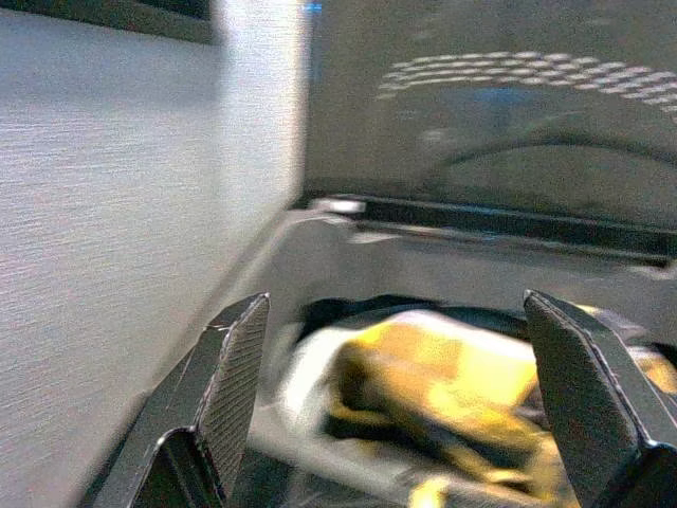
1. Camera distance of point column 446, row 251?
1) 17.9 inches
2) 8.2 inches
1
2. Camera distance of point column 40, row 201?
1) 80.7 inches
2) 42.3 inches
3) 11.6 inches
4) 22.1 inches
3
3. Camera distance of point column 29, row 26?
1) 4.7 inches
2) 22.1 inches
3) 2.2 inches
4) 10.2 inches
4
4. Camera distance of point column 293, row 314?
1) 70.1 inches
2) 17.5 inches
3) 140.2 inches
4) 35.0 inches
2
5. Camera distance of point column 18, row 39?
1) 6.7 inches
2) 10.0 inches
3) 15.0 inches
2
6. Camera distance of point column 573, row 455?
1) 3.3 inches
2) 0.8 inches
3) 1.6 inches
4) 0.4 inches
1
